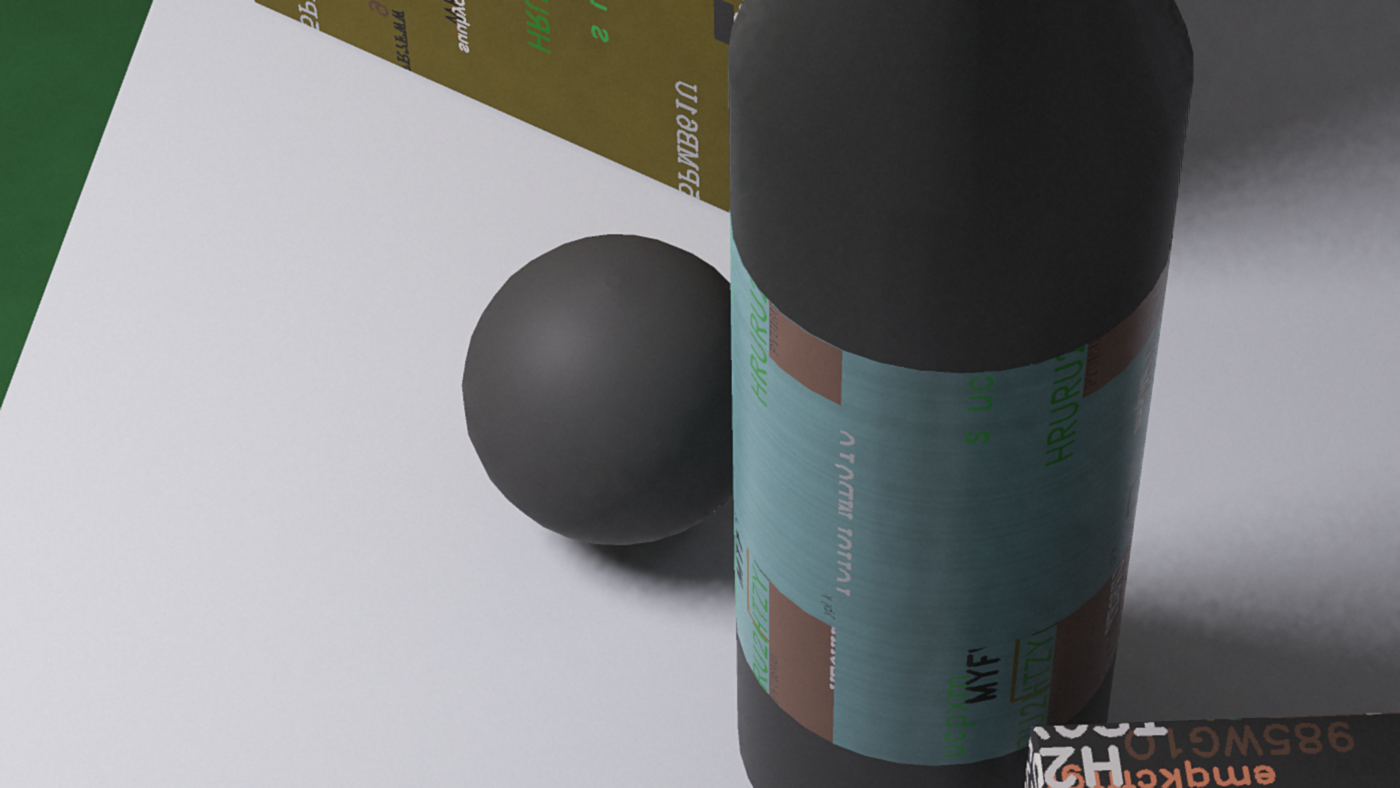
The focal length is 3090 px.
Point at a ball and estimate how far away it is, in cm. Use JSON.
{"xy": [606, 389], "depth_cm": 63.0}
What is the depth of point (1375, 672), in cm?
65.0
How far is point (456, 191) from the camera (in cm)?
75.3
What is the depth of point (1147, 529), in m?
0.678
